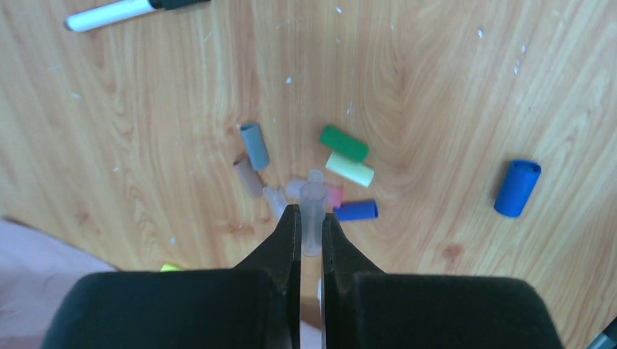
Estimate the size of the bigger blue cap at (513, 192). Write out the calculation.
Physical size ~ 3.3 cm
Edges: (503, 214), (529, 161)
Size in the image = sqrt((529 - 503)**2 + (214 - 161)**2) = 59 px
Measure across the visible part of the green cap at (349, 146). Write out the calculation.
Physical size ~ 3.0 cm
Edges: (323, 132), (366, 156)
Size in the image = sqrt((366 - 323)**2 + (156 - 132)**2) = 49 px
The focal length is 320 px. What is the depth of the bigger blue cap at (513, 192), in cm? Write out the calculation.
Depth = focal length * physical size / size in the image = 320 * 3.3 / 59 = 17.9 cm
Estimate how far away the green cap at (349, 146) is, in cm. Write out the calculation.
Depth = focal length * physical size / size in the image = 320 * 3.0 / 49 = 19.6 cm
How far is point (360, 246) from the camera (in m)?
0.24
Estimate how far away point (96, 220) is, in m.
0.32
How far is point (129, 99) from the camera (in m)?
0.23
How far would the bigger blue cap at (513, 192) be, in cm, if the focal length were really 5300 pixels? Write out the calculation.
Depth = focal length * physical size / size in the image = 5300 * 3.3 / 59 = 296.4 cm
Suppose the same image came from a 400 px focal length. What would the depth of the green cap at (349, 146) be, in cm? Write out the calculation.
Depth = focal length * physical size / size in the image = 400 * 3.0 / 49 = 24.5 cm
